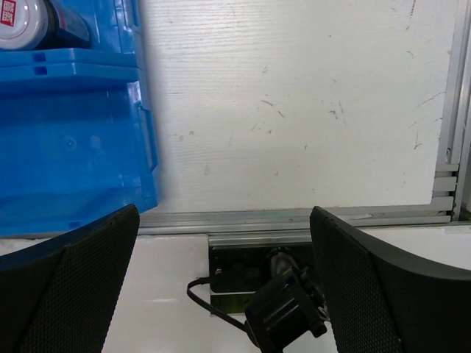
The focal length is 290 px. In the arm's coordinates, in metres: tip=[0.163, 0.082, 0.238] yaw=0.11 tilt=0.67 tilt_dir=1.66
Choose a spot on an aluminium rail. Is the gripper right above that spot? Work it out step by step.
Aluminium rail: at (294, 217)
Spot straight below the gripper: (228, 155)
Offset right in the image: about 0.093 m
Offset up in the image: about -0.087 m
Image right, in the arm's axes = (cos(yaw), sin(yaw)) = (cos(0.11), sin(0.11)) = (0.994, 0.110)
Image up, in the arm's axes = (-sin(yaw), cos(yaw)) = (-0.110, 0.994)
Move = offset right * image right + offset up * image up = 0.093 * (0.994, 0.110) + (-0.087) * (-0.110, 0.994) = (0.102, -0.076) m
Goal = tip + move = (0.163, 0.082) + (0.102, -0.076) = (0.265, 0.006) m
Distance to move = sqrt(0.102^2 + (-0.076)^2) = 0.127 m
Lined up (within 0.02 m)? 0.127 >= 0.02, so no
